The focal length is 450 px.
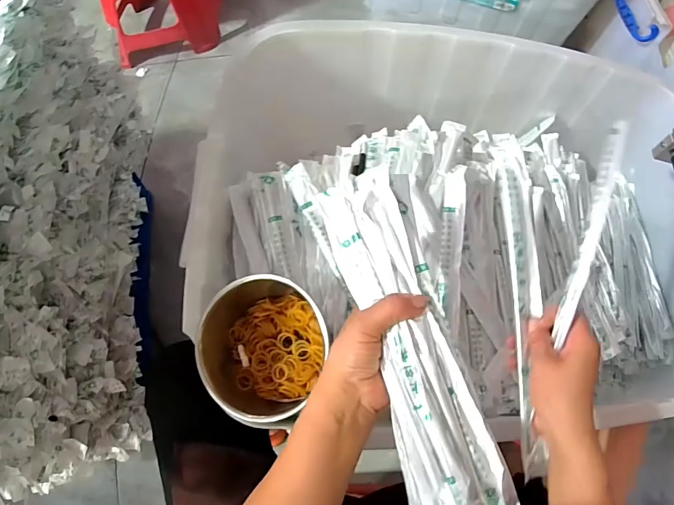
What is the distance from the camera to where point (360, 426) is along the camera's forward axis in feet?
1.057

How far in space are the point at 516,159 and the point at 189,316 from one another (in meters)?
0.339

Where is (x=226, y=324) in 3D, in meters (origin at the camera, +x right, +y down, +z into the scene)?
(-0.116, 0.072, 0.453)

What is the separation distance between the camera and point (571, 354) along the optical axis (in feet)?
0.975

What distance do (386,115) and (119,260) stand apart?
1.561ft

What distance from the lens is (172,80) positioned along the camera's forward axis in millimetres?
1051

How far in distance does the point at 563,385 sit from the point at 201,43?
1110 mm

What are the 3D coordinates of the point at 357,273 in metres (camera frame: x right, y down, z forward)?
(0.016, 0.016, 0.347)

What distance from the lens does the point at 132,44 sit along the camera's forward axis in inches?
39.95

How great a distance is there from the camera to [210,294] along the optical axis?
1.467 ft

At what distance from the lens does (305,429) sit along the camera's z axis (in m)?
0.317

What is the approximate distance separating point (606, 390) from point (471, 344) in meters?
0.324

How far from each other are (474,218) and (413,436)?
0.290 m

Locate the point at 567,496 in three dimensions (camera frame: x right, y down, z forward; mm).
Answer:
(167, 178, 261)

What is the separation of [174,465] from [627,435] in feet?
1.614

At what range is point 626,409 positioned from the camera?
0.382 metres

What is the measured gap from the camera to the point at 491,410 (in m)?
0.449

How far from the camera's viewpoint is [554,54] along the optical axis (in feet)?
1.748
